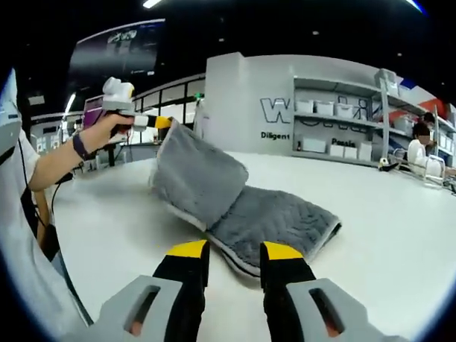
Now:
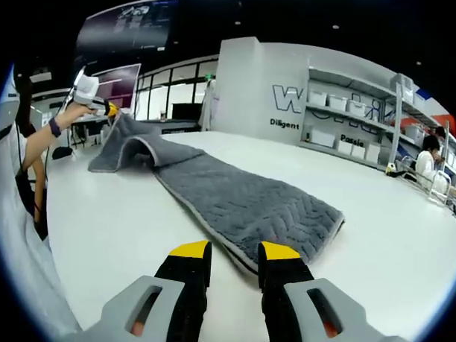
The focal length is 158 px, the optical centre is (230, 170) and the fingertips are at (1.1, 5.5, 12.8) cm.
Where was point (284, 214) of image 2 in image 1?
[276, 220]
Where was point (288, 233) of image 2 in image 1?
[279, 237]
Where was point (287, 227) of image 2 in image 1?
[279, 231]
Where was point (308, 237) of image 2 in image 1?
[298, 240]
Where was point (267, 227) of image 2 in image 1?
[258, 232]
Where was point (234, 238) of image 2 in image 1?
[230, 241]
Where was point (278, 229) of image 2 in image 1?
[269, 233]
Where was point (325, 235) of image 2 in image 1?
[317, 238]
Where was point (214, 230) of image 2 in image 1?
[212, 236]
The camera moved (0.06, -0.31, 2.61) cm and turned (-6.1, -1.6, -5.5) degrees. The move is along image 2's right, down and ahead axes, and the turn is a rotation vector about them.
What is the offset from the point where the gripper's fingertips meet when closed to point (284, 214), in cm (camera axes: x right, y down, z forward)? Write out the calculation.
Match in image 1: (276, 220)
Lens distortion: small
Without the rotation = (276, 220) rotated by (6.1, 1.6, 5.5) degrees = (275, 207)
Disparity in x = 275 - 284 = -9 px, too small to triangulate
Depth by eye ≈ 17.3 cm
Right of the camera ≈ 6.3 cm
Down from the camera ≈ 5.2 cm
From the fingertips = (right, down, depth) - fingertips = (6.3, 5.2, 17.3) - (1.1, 5.5, 12.8) = (5.2, -0.3, 4.5) cm
If I closed now, would that point be between the fingertips? no
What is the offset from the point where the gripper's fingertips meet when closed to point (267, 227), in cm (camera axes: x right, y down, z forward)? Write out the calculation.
Match in image 1: (258, 232)
Lens distortion: too large to triangulate
Depth by eye ≈ 15.0 cm
Right of the camera ≈ 3.7 cm
Down from the camera ≈ 5.8 cm
From the fingertips = (right, down, depth) - fingertips = (3.7, 5.8, 15.0) - (1.1, 5.5, 12.8) = (2.6, 0.3, 2.2) cm
If I closed now, would that point be between the fingertips? no
